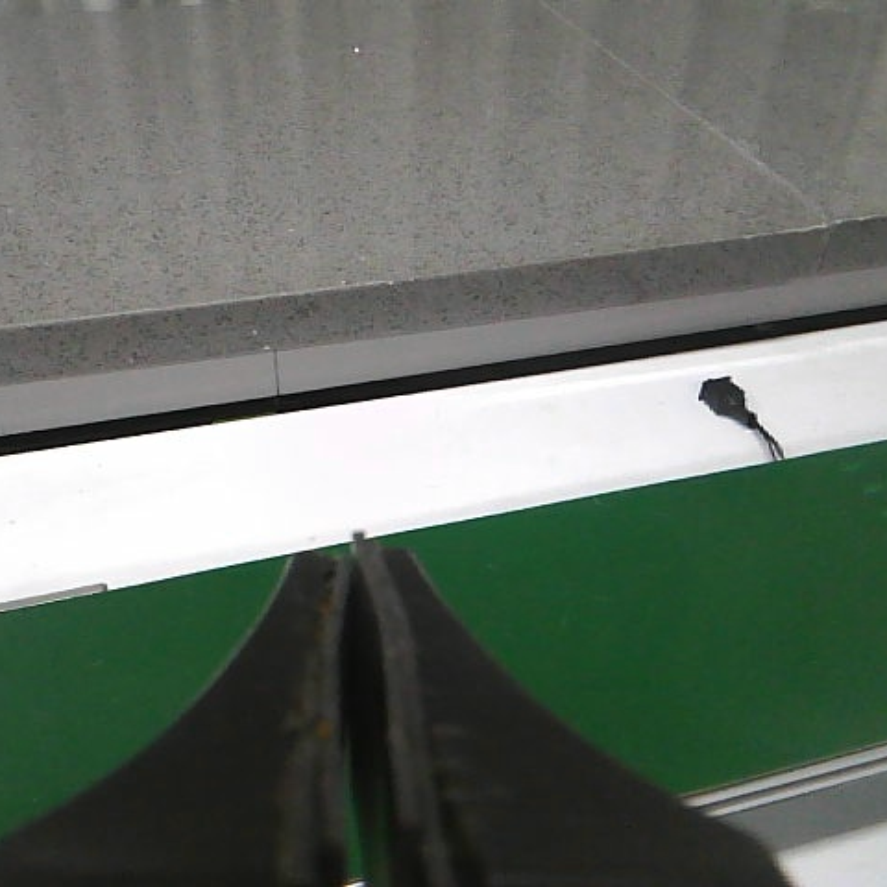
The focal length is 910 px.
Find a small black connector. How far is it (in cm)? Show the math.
Position in the image: (719, 396)
Edges: (706, 381), (780, 446)
Apparent size = √((780 − 706)² + (446 − 381)²) = 98 px
Real size ≈ 6.5 cm
Distance = focal length × real size / apparent size = 910 × 6.5 / 98 = 60.4 cm
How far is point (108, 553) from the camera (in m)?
0.523
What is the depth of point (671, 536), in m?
0.430
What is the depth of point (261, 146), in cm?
72.4
